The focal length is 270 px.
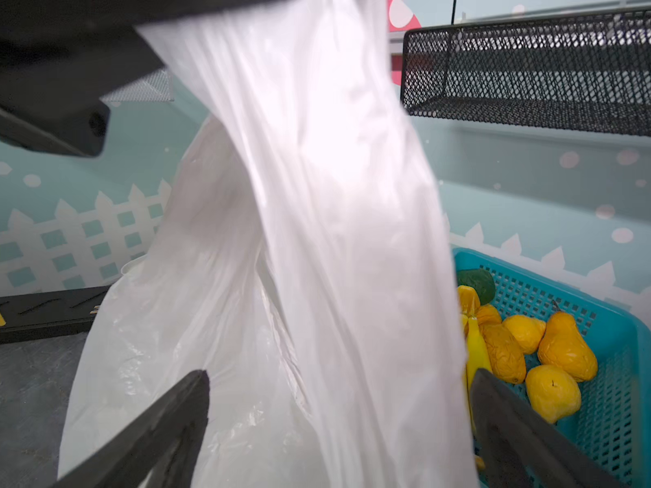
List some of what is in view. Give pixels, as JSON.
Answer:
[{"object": "stretched handle", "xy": [335, 211]}]

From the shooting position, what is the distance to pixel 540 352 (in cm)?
38.7

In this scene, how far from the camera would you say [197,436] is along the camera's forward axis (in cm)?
9.2

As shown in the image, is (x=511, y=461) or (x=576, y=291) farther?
(x=576, y=291)

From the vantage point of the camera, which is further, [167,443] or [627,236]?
[627,236]

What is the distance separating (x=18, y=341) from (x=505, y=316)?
2.593 ft

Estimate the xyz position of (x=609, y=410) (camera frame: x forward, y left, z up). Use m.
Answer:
(0.296, -0.318, -0.175)

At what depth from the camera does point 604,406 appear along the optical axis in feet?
1.004

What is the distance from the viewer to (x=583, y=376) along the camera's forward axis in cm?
35.1

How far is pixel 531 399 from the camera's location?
0.349m

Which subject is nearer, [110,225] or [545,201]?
[545,201]

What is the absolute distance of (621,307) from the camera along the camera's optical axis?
0.386 metres

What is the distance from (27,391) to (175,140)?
1.635 ft

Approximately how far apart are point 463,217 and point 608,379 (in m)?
0.280

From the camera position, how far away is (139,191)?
64.1 centimetres

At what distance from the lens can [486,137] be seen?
42.6 centimetres

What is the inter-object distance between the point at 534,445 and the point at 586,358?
1.384 feet

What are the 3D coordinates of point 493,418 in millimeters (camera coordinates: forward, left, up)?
(80, -50, -48)
